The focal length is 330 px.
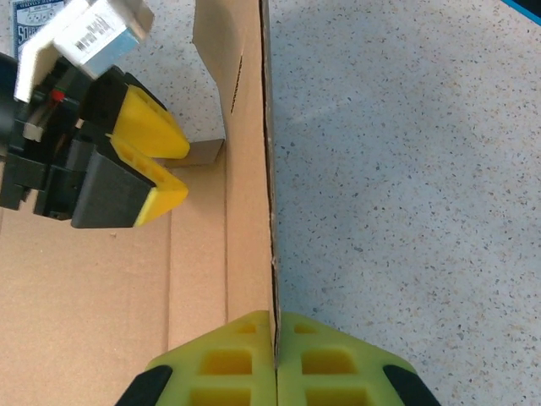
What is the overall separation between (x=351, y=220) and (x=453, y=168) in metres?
0.102

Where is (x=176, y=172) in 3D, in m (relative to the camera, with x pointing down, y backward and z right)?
(-0.029, -0.290, -0.084)

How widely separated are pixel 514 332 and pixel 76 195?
325 millimetres

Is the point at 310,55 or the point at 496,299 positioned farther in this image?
the point at 310,55

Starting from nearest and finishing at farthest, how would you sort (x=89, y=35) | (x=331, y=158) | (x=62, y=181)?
(x=89, y=35) < (x=62, y=181) < (x=331, y=158)

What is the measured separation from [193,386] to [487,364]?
277mm

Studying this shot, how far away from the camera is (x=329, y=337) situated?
0.074m

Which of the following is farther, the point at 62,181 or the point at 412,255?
the point at 412,255

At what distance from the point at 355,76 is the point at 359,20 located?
64mm

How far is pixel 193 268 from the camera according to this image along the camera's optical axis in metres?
0.266

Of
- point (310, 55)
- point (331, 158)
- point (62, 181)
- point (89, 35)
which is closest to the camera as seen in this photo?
point (89, 35)

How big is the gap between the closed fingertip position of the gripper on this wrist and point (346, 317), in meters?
0.188

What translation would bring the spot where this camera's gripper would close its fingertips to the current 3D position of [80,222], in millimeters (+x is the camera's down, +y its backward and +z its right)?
(-25, -100, -114)

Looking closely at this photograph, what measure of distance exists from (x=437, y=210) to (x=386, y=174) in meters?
0.052

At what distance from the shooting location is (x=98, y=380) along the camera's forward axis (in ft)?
0.818

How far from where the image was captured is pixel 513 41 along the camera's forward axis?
0.313m

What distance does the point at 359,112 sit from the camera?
0.304 m

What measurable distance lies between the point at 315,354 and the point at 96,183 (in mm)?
159

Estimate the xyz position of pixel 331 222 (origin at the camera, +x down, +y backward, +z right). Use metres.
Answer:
(0.013, -0.282, 0.051)

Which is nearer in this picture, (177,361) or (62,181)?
(177,361)

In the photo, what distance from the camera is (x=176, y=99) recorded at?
0.317 m

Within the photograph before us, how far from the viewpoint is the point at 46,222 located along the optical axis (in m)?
0.279

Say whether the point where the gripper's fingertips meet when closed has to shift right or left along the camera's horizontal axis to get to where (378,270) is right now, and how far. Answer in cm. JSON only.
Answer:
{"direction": "right", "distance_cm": 8.6}

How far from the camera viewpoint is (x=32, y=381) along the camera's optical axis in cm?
25.3

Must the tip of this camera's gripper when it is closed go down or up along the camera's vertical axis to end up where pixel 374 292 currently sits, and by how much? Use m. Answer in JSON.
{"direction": "down", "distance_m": 0.035}

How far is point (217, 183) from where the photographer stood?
284 mm

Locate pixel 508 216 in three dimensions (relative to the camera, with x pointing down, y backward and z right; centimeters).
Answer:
(0.9, -27.5, 19.9)
